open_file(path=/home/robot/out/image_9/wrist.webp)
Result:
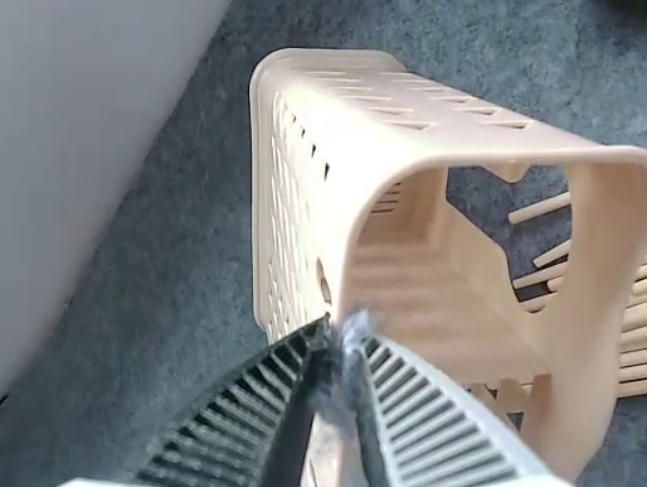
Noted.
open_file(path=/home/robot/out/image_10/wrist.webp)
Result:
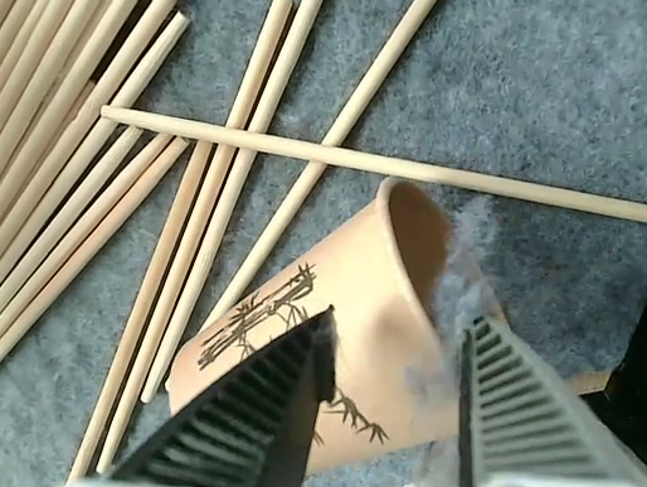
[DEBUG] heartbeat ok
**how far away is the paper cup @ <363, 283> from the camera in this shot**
Roughly 13.4 cm

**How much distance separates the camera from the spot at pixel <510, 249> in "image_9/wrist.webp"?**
Roughly 27.0 cm

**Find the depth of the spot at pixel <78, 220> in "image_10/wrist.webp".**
Roughly 20.8 cm

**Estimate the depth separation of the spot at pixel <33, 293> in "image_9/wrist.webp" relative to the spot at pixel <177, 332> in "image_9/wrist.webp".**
Roughly 6.2 cm

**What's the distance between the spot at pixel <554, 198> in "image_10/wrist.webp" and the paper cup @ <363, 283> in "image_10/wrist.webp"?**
Roughly 7.4 cm

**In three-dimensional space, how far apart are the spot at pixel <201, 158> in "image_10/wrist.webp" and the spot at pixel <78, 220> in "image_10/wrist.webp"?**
Roughly 5.3 cm

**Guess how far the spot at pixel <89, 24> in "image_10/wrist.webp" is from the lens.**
Roughly 18.3 cm

